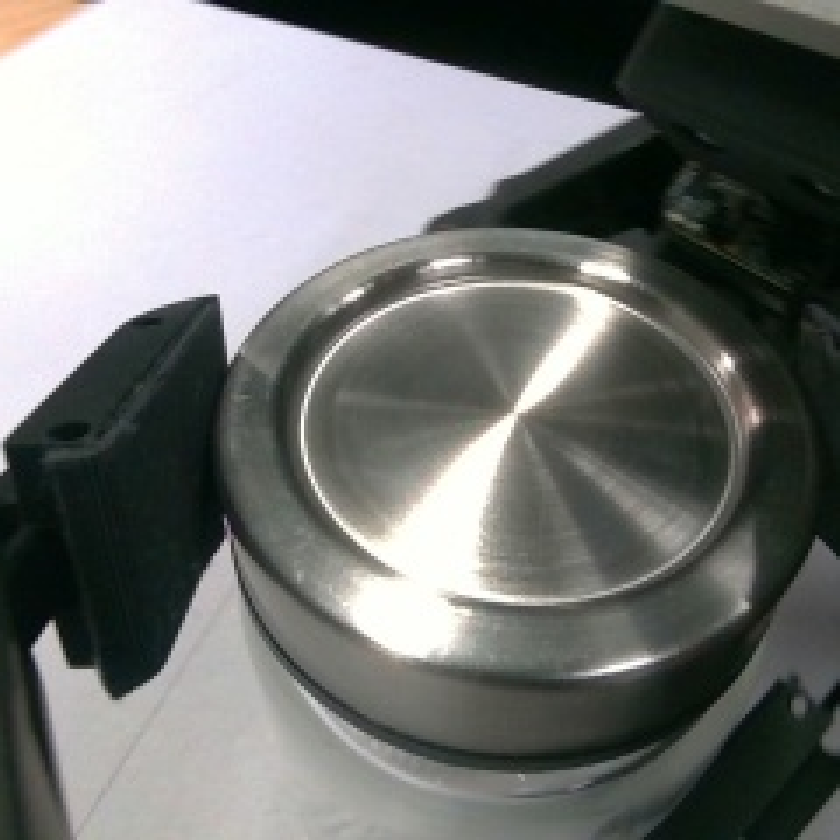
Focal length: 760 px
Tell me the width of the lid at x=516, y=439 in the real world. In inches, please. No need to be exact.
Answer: 3 in
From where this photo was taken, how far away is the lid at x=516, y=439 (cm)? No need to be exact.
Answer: 9 cm
